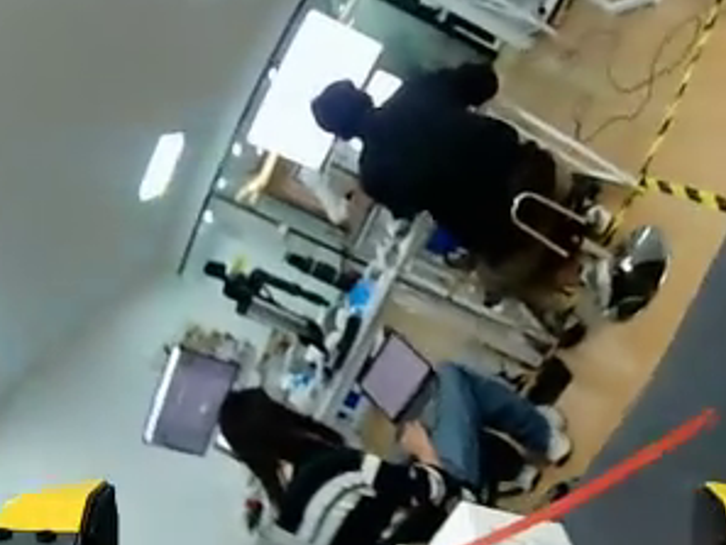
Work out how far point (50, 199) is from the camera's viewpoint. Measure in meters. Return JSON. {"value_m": 2.80}
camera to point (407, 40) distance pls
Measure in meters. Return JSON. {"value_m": 5.41}
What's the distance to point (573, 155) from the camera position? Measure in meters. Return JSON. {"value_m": 2.40}
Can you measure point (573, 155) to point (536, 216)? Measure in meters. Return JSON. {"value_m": 1.21}
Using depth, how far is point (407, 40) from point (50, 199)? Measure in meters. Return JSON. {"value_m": 4.18}
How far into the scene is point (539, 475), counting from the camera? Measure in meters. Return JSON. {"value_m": 1.67}
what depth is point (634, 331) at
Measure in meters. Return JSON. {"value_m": 1.53}
